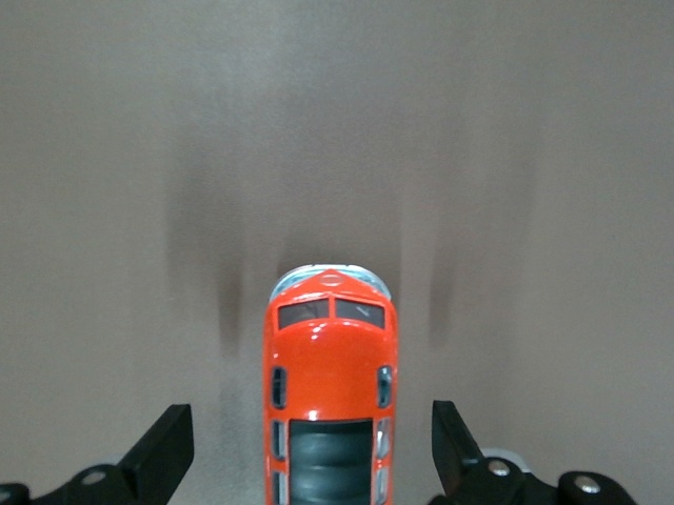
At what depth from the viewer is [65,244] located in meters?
0.170

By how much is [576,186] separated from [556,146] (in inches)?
0.78

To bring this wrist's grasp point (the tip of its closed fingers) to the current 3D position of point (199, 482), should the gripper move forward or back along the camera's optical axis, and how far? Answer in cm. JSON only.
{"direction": "forward", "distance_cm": 2.2}

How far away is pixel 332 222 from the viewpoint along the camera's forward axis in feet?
0.571

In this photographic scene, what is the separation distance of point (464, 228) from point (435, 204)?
0.017m

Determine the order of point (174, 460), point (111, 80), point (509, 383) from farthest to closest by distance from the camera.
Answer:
1. point (509, 383)
2. point (111, 80)
3. point (174, 460)

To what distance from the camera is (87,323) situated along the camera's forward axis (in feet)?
0.572

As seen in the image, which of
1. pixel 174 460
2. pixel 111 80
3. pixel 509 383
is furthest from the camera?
pixel 509 383

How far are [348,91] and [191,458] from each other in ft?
0.509

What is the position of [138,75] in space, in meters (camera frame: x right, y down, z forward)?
(-0.081, -0.073, 0.163)

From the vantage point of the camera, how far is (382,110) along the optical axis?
16.9 cm

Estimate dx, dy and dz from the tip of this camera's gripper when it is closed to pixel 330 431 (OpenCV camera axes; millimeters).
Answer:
(7, -8, -39)

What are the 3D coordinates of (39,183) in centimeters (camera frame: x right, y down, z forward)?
(-12.4, -3.0, 16.6)

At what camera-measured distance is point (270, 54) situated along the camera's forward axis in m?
0.164

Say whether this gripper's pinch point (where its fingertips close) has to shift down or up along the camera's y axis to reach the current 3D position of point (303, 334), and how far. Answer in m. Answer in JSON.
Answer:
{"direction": "up", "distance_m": 0.039}

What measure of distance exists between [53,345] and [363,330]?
0.141 metres

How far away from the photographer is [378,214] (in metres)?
0.175

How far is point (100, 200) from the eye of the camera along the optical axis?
0.552ft

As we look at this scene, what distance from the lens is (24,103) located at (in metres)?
0.162

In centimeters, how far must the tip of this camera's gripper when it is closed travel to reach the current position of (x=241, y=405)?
3.9

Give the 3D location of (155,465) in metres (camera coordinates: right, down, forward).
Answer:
(-0.055, 0.062, 0.121)

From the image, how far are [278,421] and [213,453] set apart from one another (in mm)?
79

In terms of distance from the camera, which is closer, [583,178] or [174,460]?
[174,460]

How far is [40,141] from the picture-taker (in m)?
0.164

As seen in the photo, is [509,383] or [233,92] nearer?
[233,92]

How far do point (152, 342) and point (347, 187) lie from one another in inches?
4.25

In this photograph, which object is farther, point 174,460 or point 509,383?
point 509,383
